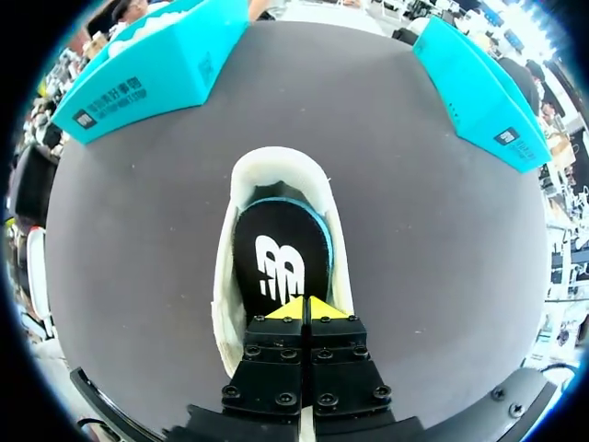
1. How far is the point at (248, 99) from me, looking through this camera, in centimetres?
20.9 centimetres.
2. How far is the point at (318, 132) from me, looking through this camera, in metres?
0.210 metres.
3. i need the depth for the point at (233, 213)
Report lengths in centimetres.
10.1 centimetres.
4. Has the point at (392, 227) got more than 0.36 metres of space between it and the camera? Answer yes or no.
No.
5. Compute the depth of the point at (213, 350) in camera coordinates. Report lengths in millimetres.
163 millimetres.
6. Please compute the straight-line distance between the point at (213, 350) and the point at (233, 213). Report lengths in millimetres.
168 millimetres.
